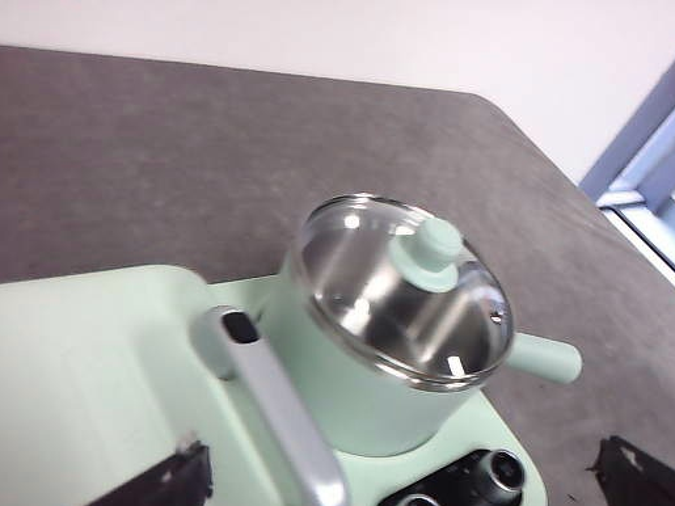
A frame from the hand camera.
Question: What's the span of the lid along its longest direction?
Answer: I'd guess 5.9 in.

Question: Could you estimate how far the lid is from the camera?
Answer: It's 13.8 in away.

